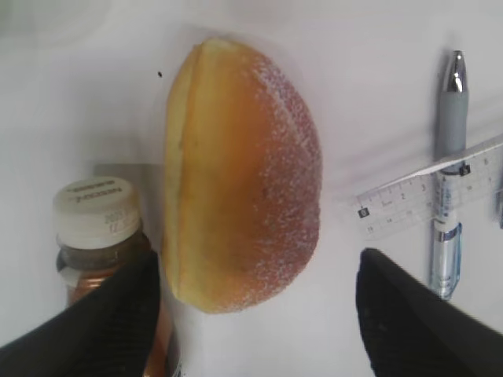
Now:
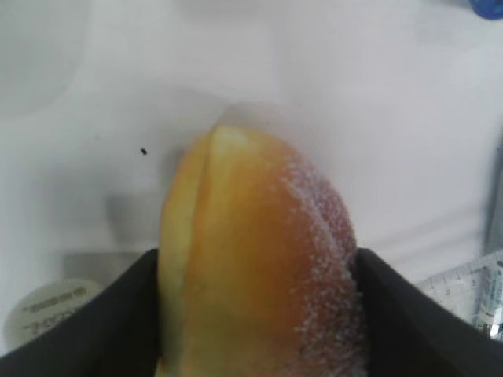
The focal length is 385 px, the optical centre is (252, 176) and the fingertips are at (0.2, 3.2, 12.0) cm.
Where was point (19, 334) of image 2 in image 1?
[66, 201]
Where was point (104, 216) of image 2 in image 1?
[127, 129]
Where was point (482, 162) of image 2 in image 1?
[426, 87]
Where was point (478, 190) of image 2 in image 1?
[424, 113]
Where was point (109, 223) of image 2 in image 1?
[130, 135]
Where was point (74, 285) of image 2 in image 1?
[105, 179]
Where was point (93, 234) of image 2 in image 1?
[118, 146]
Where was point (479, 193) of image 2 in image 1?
[426, 116]
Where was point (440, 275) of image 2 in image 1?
[396, 182]
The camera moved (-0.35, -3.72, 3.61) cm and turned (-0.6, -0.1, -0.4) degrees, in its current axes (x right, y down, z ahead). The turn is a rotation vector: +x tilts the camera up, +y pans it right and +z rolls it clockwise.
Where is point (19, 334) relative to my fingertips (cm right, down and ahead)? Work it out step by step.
In image 1: (66, 201)
Lens distortion: small
Corrected for the turn = (66, 201) rotated by (0.6, 0.1, 0.4) degrees = (67, 196)
Parallax in y = 196 - 334 = -138 px
Pixels from centre = 196 - 176 = 20 px
Depth = (focal length * move down - pixels from centre * move ahead) / parallax = (385 * (-3.72) - 20 * 3.61) / (-138) = (-1432.2 - 72.2) / (-138) = -1504.4 / (-138) = 10.9 cm
Right of the camera = (x - centre x) * depth / focal length = (19 - 252) * 10.9 / 385 = -6.6 cm
Down from the camera = (y - centre y) * depth / focal length = (334 - 176) * 10.9 / 385 = 4.5 cm
Offset = (right, down, depth) - fingertips = (-6.6, 4.5, 10.9) - (0.2, 3.2, 12.0) = (-6.8, 1.3, -1.1) cm
Is that point where the fingertips would close? no
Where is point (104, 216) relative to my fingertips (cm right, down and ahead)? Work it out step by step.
In image 1: (127, 129)
Lens distortion: small
Corrected for the turn = (127, 129) rotated by (0.6, 0.1, 0.4) degrees = (128, 124)
Parallax in y = 124 - 216 = -92 px
Pixels from centre = 124 - 176 = -52 px
Depth = (focal length * move down - pixels from centre * move ahead) / parallax = (385 * (-3.72) - (-52) * 3.61) / (-92) = (-1432.2 - (-187.72)) / (-92) = -1244.48 / (-92) = 13.5 cm
Right of the camera = (x - centre x) * depth / focal length = (104 - 252) * 13.5 / 385 = -5.2 cm
Down from the camera = (y - centre y) * depth / focal length = (216 - 176) * 13.5 / 385 = 1.4 cm
Offset = (right, down, depth) - fingertips = (-5.2, 1.4, 13.5) - (0.2, 3.2, 12.0) = (-5.4, -1.8, 1.5) cm
Is that point where the fingertips would close? no
